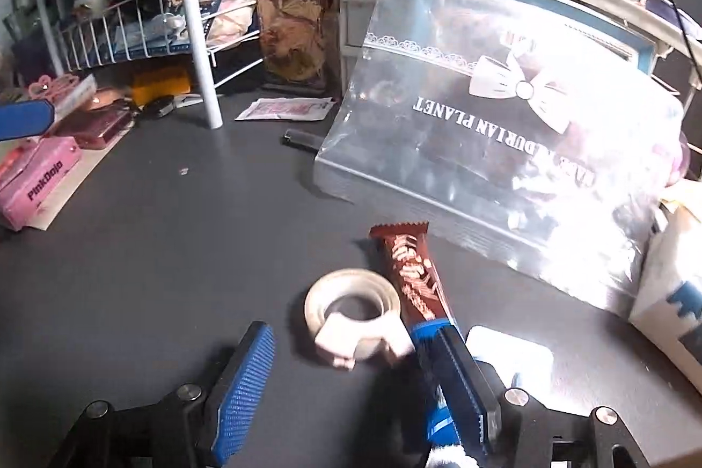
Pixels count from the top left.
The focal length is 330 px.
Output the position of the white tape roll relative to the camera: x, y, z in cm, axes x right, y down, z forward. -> [-0.3, 3.7, 12.8]
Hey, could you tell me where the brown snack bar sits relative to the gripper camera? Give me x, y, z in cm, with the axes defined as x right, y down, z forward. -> [2.9, 1.4, 14.7]
